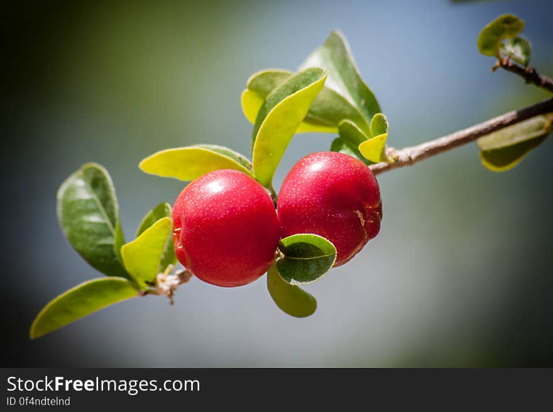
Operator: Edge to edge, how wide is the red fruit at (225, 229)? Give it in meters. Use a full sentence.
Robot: A gripper closing on the red fruit at (225, 229) needs an opening of about 0.020 m.
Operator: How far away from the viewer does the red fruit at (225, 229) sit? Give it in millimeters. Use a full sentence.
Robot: The camera sees the red fruit at (225, 229) at a depth of 140 mm.
